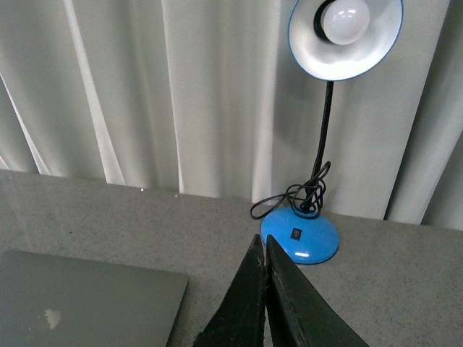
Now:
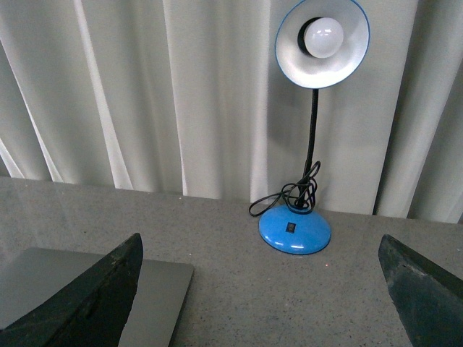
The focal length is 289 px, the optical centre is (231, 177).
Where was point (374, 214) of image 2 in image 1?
[385, 219]
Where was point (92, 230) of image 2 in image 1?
[79, 231]
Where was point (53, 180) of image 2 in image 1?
[40, 172]
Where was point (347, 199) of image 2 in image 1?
[357, 203]
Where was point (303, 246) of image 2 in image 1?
[309, 255]
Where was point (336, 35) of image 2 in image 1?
[361, 17]
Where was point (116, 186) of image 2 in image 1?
[108, 181]
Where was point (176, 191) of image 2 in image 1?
[172, 187]
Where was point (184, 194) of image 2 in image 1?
[181, 192]
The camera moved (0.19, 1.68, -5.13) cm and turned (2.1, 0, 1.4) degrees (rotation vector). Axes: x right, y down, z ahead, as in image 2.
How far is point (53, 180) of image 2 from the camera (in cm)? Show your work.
In image 1: (40, 172)
Lens distortion: small
Without the rotation = (40, 172) rotated by (-2.1, 0, -1.4) degrees = (40, 187)
Shift in x = 40 - 53 = -13 px
Pixels from centre = 40 - 231 = -191 px
Depth = (focal length * move right - pixels from centre * move ahead) / shift = (289 * 0.19 - (-191) * (-5.13)) / (-13) = (54.91 - 979.83) / (-13) = -924.92 / (-13) = 71.1 cm
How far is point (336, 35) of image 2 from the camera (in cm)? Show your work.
In image 1: (361, 17)
Lens distortion: small
Without the rotation = (361, 17) rotated by (-2.1, 0, -1.4) degrees = (355, 28)
Shift in x = 355 - 336 = 19 px
Pixels from centre = 355 - 231 = 124 px
Depth = (focal length * move right - pixels from centre * move ahead) / shift = (289 * 0.19 - 124 * (-5.13)) / 19 = (54.91 - (-636.12)) / 19 = 691.03 / 19 = 36.4 cm
